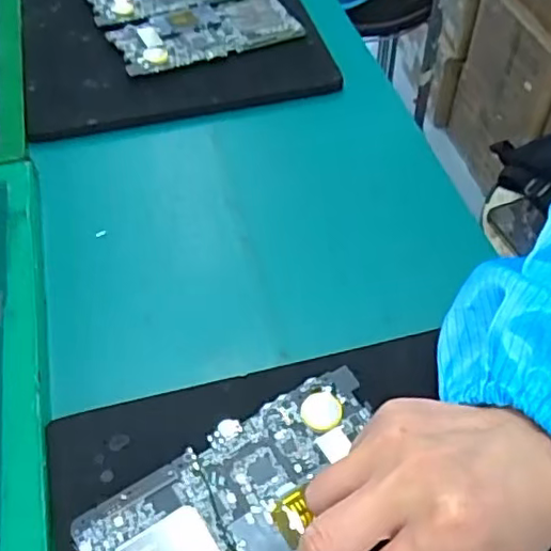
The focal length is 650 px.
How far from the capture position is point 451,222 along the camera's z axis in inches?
22.72

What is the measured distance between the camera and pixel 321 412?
1.067 ft

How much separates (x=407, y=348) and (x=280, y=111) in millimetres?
241

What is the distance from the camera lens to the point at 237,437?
318mm

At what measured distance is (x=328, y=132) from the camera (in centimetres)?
53.8

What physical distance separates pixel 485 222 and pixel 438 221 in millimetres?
298

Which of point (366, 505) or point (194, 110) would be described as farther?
point (194, 110)

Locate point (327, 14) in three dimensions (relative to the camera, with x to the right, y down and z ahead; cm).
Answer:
(4.5, -22.9, 58.4)

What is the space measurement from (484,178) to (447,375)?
1.246m

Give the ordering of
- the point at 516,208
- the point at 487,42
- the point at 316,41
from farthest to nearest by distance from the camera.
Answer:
the point at 487,42 → the point at 516,208 → the point at 316,41

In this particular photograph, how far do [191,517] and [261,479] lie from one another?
0.037m

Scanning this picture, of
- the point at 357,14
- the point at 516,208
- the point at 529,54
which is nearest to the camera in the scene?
the point at 516,208

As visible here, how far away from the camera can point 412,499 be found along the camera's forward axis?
0.802ft

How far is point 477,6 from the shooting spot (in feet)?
4.542

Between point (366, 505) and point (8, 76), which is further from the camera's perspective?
point (8, 76)

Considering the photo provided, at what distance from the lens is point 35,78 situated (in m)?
0.518

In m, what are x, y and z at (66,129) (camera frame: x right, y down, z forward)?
(-0.159, -0.110, 0.492)

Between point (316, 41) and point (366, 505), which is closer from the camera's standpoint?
point (366, 505)

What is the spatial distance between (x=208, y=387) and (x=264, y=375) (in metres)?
0.032

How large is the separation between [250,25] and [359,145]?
0.140 metres

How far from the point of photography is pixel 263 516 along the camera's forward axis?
0.970 feet

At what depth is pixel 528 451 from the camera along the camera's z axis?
0.264 metres

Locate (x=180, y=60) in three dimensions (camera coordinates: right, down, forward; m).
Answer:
(-0.077, -0.174, 0.533)
